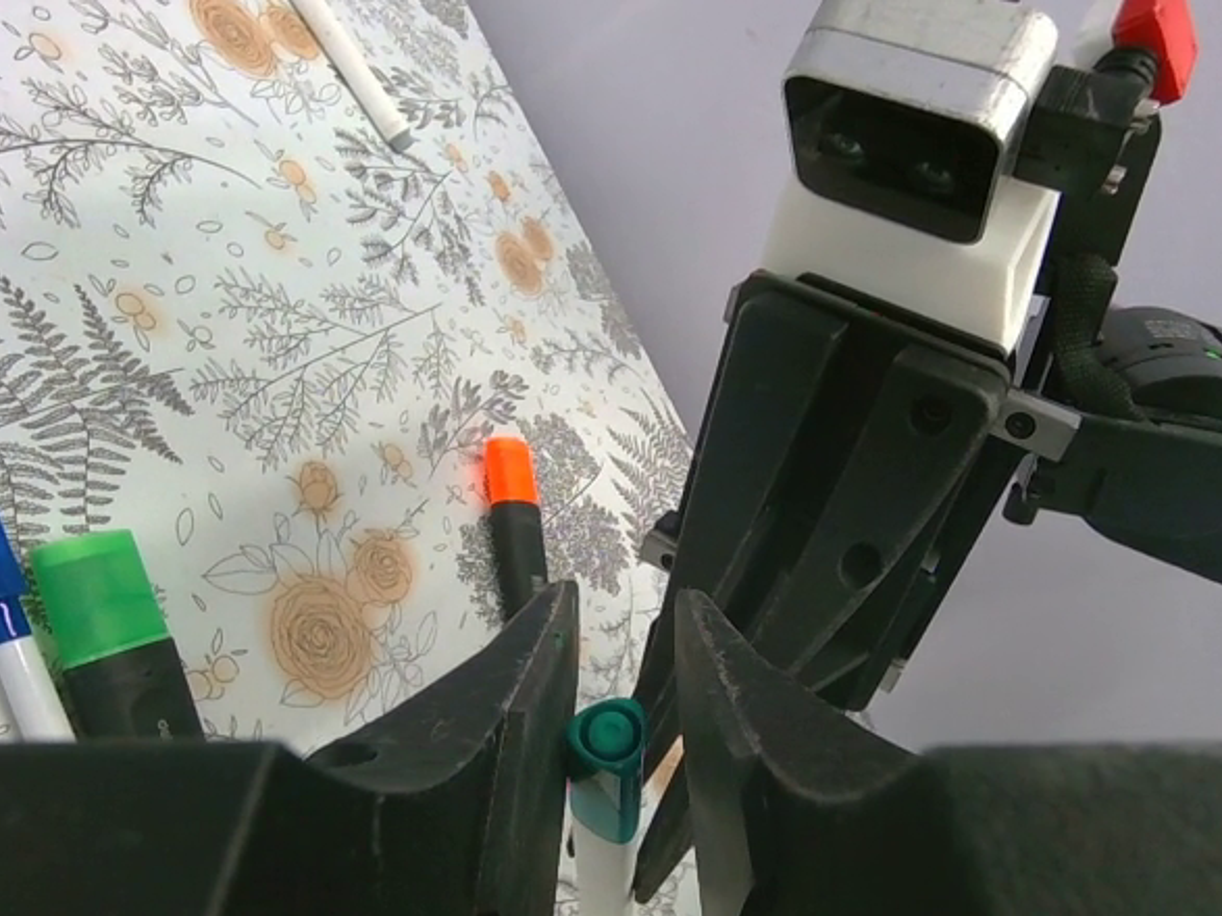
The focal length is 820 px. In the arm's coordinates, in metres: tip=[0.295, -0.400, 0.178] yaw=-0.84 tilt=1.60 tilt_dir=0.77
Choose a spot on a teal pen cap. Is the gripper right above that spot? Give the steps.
Teal pen cap: at (604, 738)
Spot straight below the gripper: (149, 796)
Error right in the picture ≈ -0.008 m (as if seen from straight overhead; perspective puts the point's pixel right of the landing spot)
Error up in the picture ≈ -0.030 m (as if seen from straight overhead; perspective puts the point's pixel above the landing spot)
Picture right, in the arm's axes = (cos(yaw), sin(yaw)) = (cos(-0.84), sin(-0.84)) = (0.667, -0.745)
Picture up, in the arm's axes = (-sin(yaw), cos(yaw)) = (0.745, 0.667)
Move = error right · picture right + error up · picture up = -0.008 · (0.667, -0.745) + (-0.030) · (0.745, 0.667) = (-0.028, -0.014) m
New position = tip + move = (0.295, -0.400) + (-0.028, -0.014) = (0.267, -0.414) m
Length of the move = √((-0.028)² + (-0.014)²) = 0.031 m
Lined up (within 0.02 m)? 0.031 ≥ 0.02, so no
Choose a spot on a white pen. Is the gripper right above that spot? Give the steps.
White pen: at (342, 53)
Spot straight below the gripper: (149, 796)
Error right in the picture ≈ -0.067 m (as if seen from straight overhead; perspective puts the point's pixel right of the landing spot)
Error up in the picture ≈ 0.342 m
Picture right, in the arm's axes = (cos(yaw), sin(yaw)) = (cos(-0.84), sin(-0.84)) = (0.667, -0.745)
Picture up, in the arm's axes = (-sin(yaw), cos(yaw)) = (0.745, 0.667)
Move = error right · picture right + error up · picture up = -0.067 · (0.667, -0.745) + 0.342 · (0.745, 0.667) = (0.210, 0.278) m
New position = tip + move = (0.295, -0.400) + (0.210, 0.278) = (0.505, -0.122) m
Length of the move = √(0.210² + 0.278²) = 0.348 m
Lined up (within 0.02 m)? 0.348 ≥ 0.02, so no
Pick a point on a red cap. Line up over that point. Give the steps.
Red cap: at (508, 463)
Spot straight below the gripper: (149, 796)
Error right in the picture ≈ 0.087 m
Error up in the picture ≈ 0.185 m
Picture right, in the arm's axes = (cos(yaw), sin(yaw)) = (cos(-0.84), sin(-0.84)) = (0.667, -0.745)
Picture up, in the arm's axes = (-sin(yaw), cos(yaw)) = (0.745, 0.667)
Move = error right · picture right + error up · picture up = 0.087 · (0.667, -0.745) + 0.185 · (0.745, 0.667) = (0.196, 0.059) m
New position = tip + move = (0.295, -0.400) + (0.196, 0.059) = (0.491, -0.341) m
Length of the move = √(0.196² + 0.059²) = 0.205 m
Lined up to begin with (within 0.02 m)? 0.205 ≥ 0.02, so no
